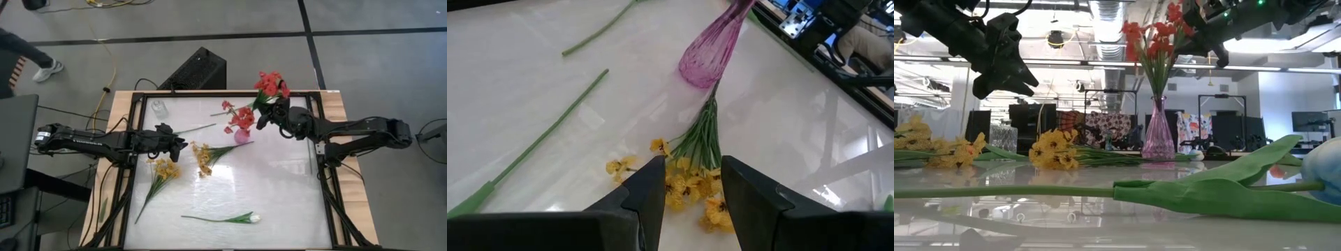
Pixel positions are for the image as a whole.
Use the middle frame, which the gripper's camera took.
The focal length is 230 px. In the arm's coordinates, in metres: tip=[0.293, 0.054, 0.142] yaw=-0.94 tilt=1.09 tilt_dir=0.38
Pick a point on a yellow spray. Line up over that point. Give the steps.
Yellow spray: pixel (691, 188)
Where the gripper would land: (621, 233)
Offset right in the image ≈ 0.056 m
Offset up in the image ≈ 0.041 m
Image right, in the arm's axes = (cos(yaw), sin(yaw)) = (cos(-0.94), sin(-0.94)) = (0.590, -0.808)
Image up, in the arm's axes = (-sin(yaw), cos(yaw)) = (0.808, 0.590)
Move = offset right × image right + offset up × image up = 0.056 × (0.590, -0.808) + 0.041 × (0.808, 0.590) = (0.066, -0.021) m
New position = tip + move = (0.293, 0.054) + (0.066, -0.021) = (0.359, 0.033) m
Length of the move = √(0.066² + (-0.021)²) = 0.069 m
Already lined up (within 0.02 m)? 0.069 ≥ 0.02, so no
